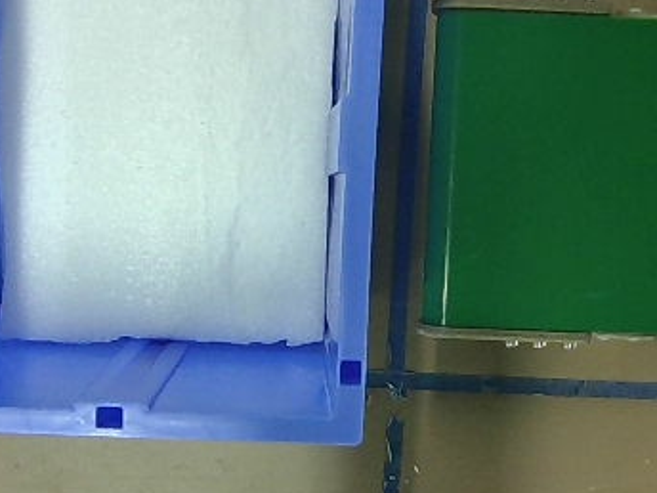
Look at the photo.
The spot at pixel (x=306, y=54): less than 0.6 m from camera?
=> yes
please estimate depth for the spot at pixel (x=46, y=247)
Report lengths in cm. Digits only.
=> 44.8
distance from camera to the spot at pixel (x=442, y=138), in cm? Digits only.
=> 41.9
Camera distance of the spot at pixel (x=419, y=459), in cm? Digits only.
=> 50.3
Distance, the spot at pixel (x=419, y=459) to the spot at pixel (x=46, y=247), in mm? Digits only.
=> 235
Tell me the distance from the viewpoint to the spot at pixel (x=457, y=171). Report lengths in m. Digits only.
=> 0.417
